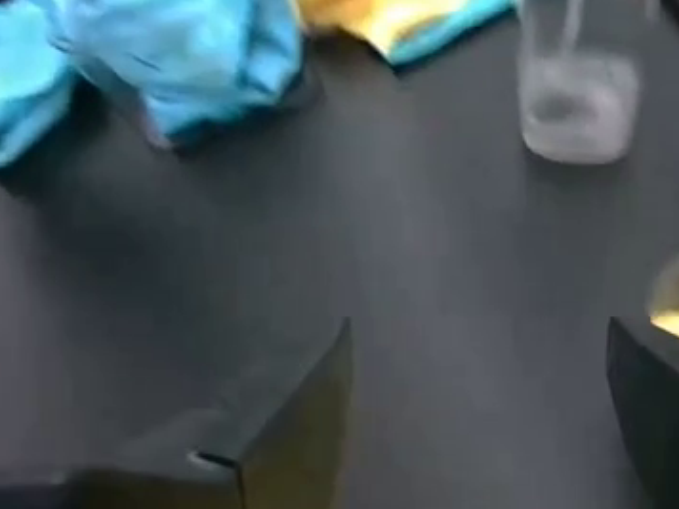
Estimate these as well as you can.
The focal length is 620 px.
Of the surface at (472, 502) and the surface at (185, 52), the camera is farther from the surface at (185, 52).
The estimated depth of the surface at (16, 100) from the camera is 53 cm.
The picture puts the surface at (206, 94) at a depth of 48 cm.
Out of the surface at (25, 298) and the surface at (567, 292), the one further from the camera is the surface at (25, 298).
